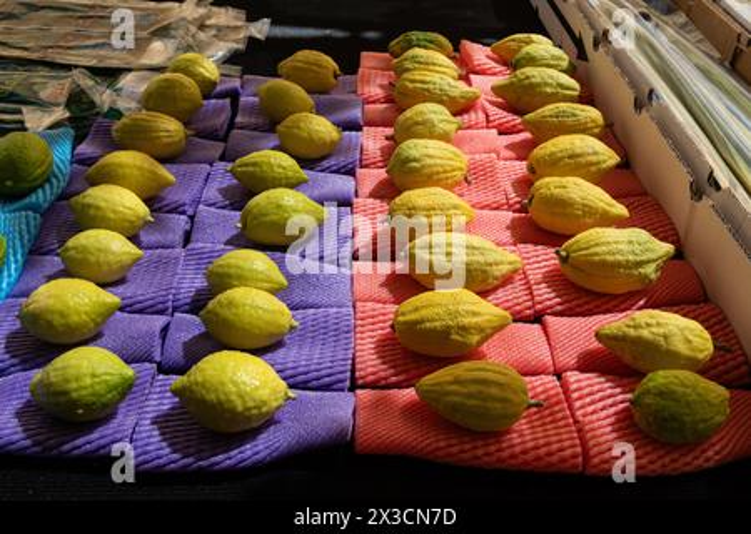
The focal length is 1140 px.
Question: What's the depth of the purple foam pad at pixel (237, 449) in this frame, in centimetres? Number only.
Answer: 92.1

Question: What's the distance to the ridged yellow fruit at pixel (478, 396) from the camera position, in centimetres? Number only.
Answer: 92.6

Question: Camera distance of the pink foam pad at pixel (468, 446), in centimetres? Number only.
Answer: 92.5

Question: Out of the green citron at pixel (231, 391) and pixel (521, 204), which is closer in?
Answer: green citron at pixel (231, 391)

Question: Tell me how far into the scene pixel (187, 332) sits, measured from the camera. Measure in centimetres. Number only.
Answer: 102.8

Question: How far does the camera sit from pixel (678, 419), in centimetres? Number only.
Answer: 91.5

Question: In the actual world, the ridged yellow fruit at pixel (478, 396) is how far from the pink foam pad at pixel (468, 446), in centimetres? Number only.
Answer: 4.1

